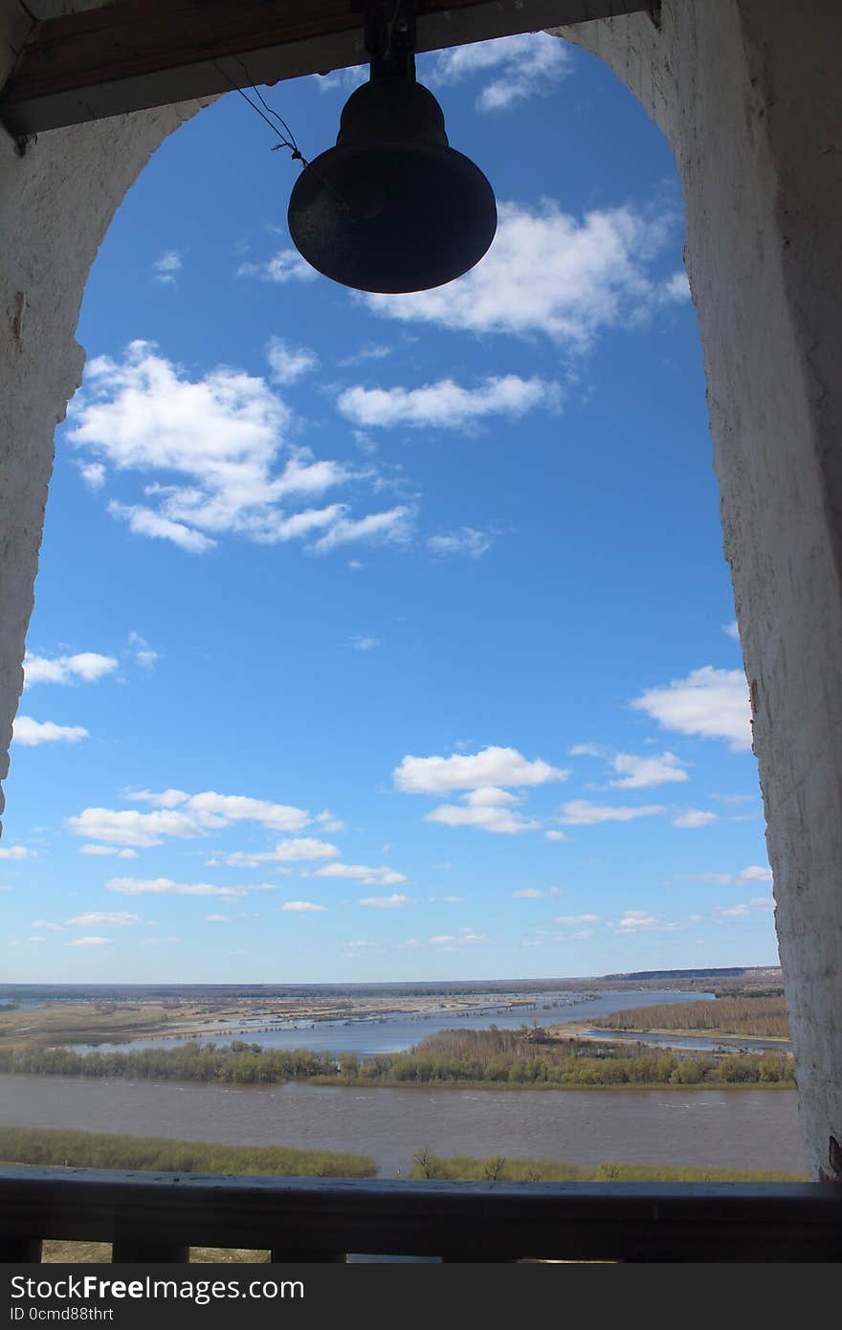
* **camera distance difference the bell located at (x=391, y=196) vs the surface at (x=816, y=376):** 0.52 metres
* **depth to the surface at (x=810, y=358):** 1.60 metres
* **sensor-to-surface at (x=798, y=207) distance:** 1.66 metres
